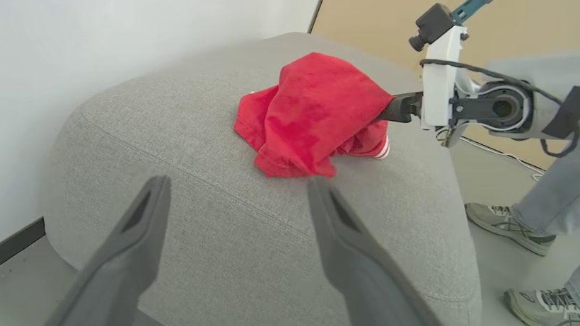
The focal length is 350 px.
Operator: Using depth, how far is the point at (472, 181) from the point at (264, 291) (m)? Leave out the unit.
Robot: 1.417
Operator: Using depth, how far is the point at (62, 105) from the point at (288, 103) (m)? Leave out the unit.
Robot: 0.380
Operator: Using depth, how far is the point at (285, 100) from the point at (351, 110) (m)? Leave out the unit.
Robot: 0.075
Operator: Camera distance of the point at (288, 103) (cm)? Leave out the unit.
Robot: 39.8
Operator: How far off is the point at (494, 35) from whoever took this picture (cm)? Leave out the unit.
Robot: 168.5
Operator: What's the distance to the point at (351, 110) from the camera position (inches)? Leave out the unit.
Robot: 15.2
